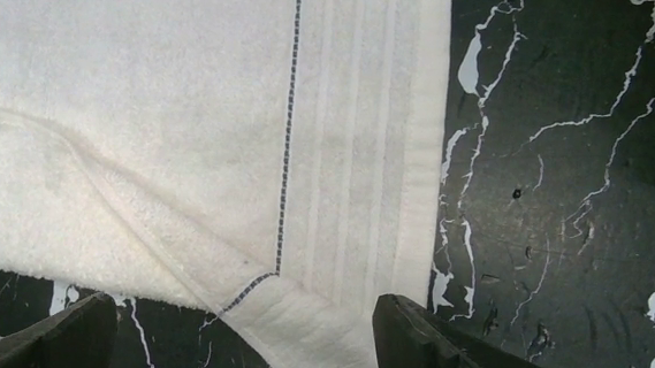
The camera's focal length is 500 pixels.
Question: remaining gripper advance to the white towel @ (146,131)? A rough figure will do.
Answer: About 13cm

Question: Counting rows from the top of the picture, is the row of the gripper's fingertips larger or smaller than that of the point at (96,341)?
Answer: Smaller

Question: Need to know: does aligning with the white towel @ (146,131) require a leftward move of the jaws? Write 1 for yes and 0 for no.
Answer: 1

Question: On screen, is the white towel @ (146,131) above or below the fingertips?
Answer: Above

